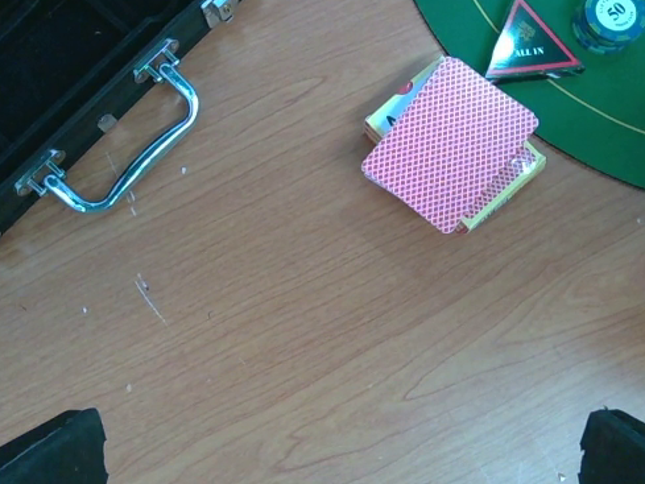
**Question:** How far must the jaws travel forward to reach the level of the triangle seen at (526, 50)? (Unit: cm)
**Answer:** 28.0 cm

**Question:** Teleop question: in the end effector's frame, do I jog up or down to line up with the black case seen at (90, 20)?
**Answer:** up

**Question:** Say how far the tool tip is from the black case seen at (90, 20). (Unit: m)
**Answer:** 0.336 m

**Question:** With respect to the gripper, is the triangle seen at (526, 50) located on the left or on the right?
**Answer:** right

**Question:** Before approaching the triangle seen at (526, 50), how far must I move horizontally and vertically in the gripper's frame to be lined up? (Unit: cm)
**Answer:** right by 11.7 cm, then up by 5.4 cm

